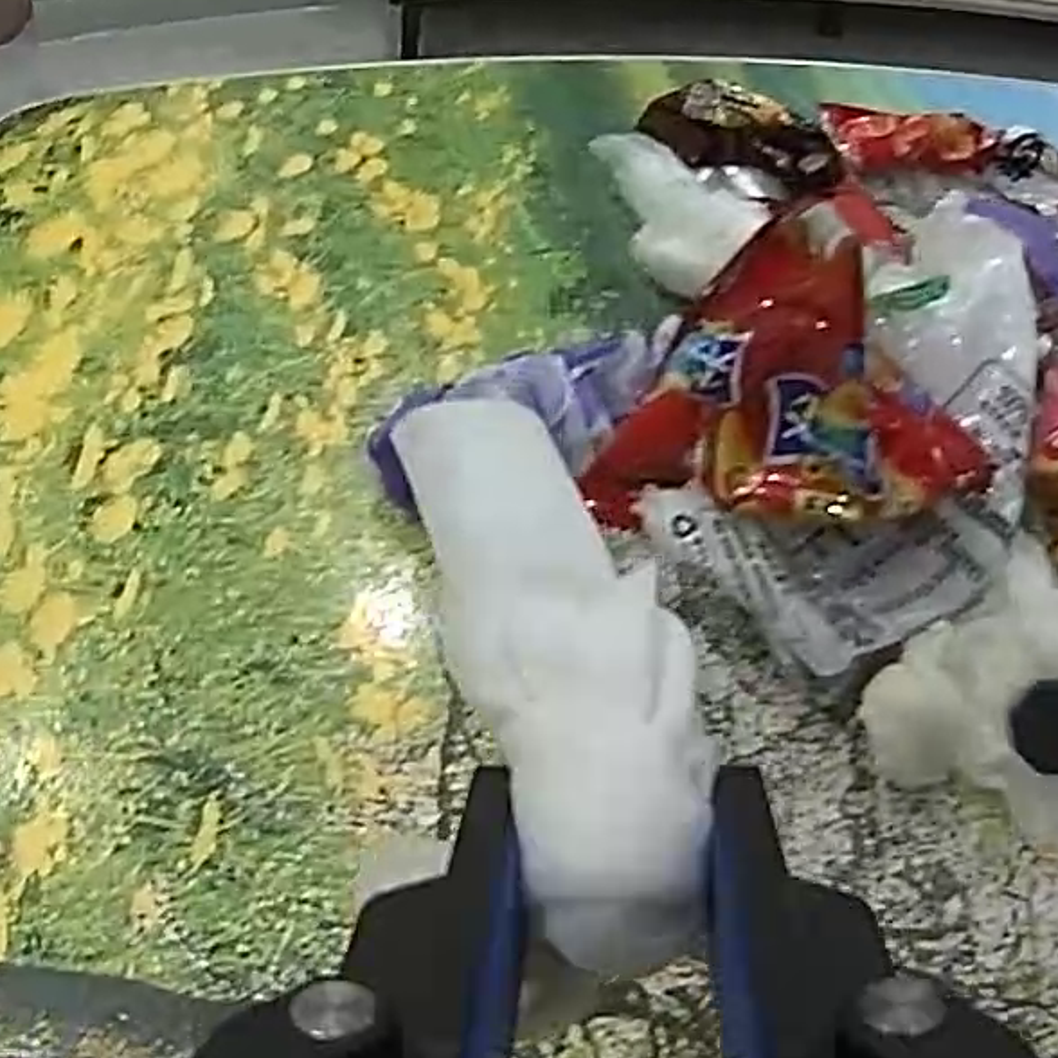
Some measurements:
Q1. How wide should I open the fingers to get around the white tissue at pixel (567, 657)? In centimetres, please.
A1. 2.6

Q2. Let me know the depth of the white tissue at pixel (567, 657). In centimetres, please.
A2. 12.5

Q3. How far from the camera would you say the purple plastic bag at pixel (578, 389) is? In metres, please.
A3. 0.250

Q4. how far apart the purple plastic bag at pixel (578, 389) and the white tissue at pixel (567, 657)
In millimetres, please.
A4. 132

